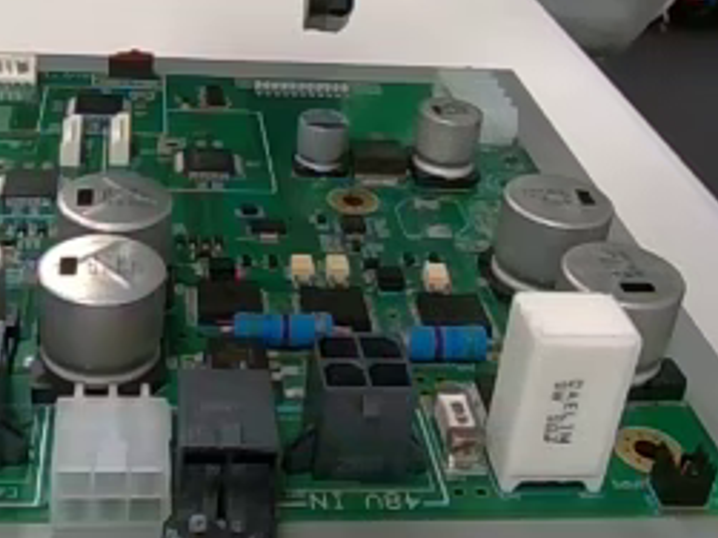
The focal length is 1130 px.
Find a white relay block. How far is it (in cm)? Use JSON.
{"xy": [562, 384], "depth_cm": 13.8}
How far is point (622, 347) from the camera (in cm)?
13.5
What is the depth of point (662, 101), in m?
2.900
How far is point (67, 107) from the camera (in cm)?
23.9
